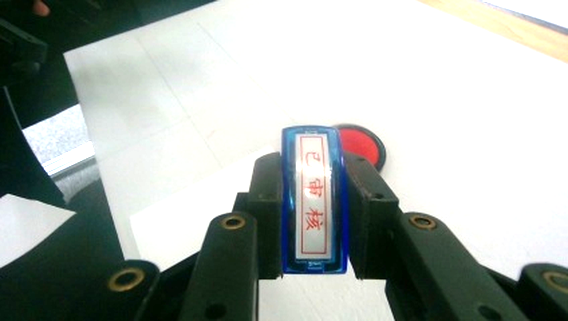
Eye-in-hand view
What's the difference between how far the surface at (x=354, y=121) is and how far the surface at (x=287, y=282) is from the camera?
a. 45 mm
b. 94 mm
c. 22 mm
b
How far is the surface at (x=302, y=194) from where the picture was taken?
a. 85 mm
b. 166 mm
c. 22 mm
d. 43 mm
a
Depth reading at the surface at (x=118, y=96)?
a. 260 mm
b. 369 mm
b
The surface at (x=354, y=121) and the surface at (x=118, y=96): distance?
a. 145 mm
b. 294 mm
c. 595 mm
b
